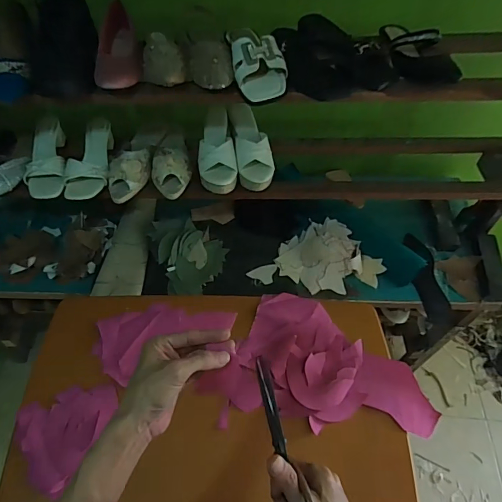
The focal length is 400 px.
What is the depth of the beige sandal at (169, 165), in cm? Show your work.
Edges: (176, 131), (169, 200)
True span ~ 16.0 cm
Span in the image = sqrt((176 - 169)**2 + (200 - 131)**2) = 69 px
Depth = focal length * true span / span in the image = 400 * 16.0 / 69 = 92.8 cm
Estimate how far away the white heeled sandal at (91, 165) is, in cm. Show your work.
Edges: (96, 119), (83, 200)
True span ~ 19.1 cm
Span in the image = sqrt((96 - 83)**2 + (200 - 119)**2) = 82 px
Depth = focal length * true span / span in the image = 400 * 19.1 / 82 = 93.2 cm
